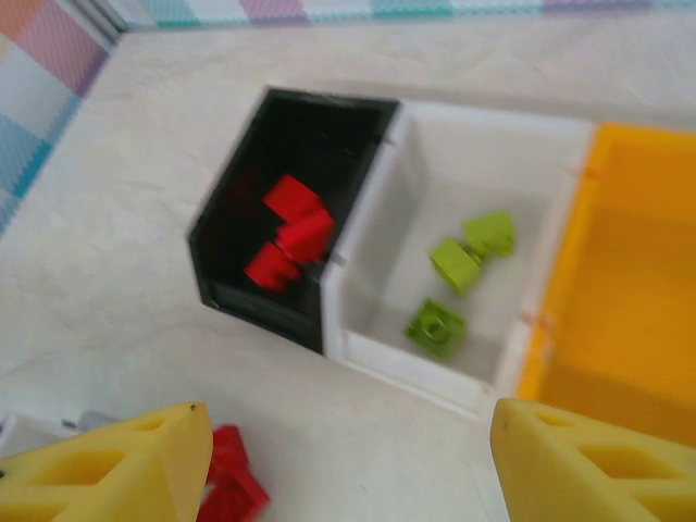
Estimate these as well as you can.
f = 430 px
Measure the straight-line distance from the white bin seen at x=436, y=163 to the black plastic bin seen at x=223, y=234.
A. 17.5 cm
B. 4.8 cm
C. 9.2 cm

A. 17.5 cm

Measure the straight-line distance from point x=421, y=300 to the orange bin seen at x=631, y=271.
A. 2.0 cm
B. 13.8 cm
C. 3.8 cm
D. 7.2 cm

B. 13.8 cm

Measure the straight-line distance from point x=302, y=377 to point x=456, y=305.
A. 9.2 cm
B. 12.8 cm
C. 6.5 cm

B. 12.8 cm

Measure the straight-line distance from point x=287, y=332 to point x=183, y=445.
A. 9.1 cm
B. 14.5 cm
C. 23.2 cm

C. 23.2 cm

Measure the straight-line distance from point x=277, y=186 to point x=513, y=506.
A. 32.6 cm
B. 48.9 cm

A. 32.6 cm

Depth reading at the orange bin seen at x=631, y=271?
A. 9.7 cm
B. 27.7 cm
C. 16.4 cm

B. 27.7 cm

